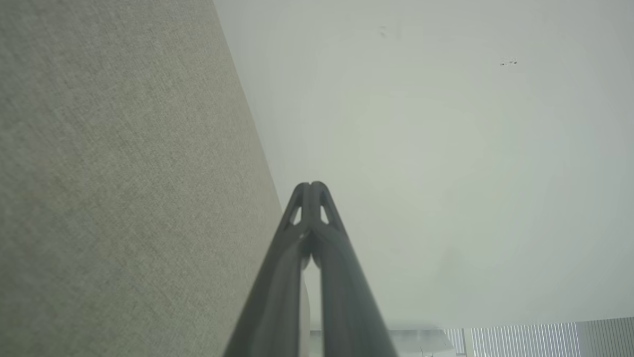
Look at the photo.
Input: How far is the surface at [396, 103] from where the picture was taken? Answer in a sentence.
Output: The camera is separated from the surface at [396, 103] by 60.1cm.
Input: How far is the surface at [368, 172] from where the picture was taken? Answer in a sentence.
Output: The camera is separated from the surface at [368, 172] by 71.6cm.
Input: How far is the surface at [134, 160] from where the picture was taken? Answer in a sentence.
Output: The camera is separated from the surface at [134, 160] by 17.8cm.
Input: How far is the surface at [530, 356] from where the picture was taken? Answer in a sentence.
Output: The camera is separated from the surface at [530, 356] by 114.4cm.
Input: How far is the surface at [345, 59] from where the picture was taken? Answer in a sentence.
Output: The camera is separated from the surface at [345, 59] by 54.6cm.
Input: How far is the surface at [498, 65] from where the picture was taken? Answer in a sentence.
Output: The camera is separated from the surface at [498, 65] by 54.5cm.
